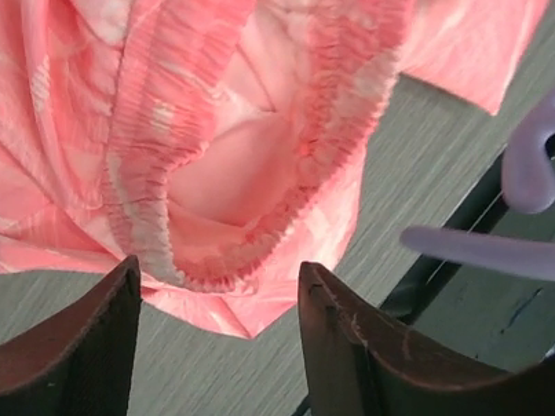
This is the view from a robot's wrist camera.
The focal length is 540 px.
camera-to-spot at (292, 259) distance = 260 millimetres
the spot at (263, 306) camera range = 271 millimetres
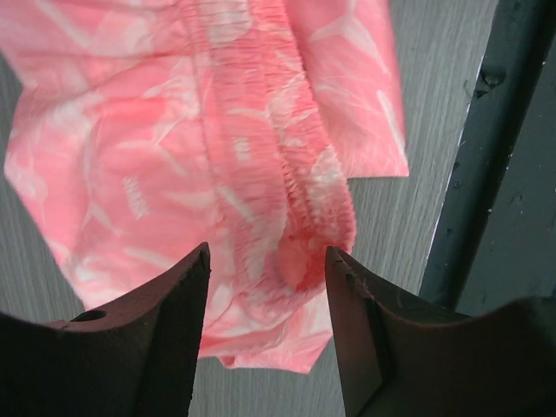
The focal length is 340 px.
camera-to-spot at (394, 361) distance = 69 millimetres
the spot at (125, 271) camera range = 214 millimetres
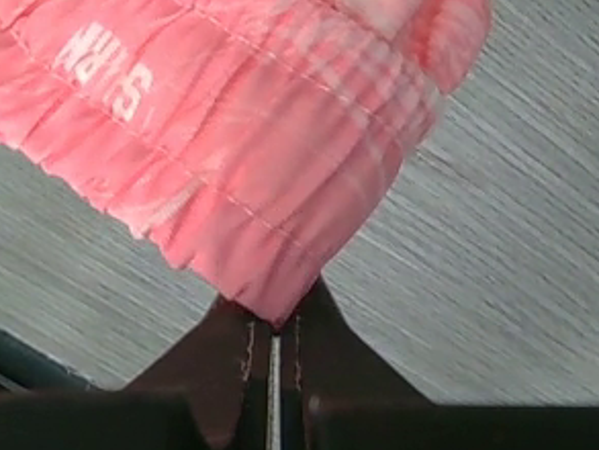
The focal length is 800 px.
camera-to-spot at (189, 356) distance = 95 millimetres
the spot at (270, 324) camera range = 107 millimetres
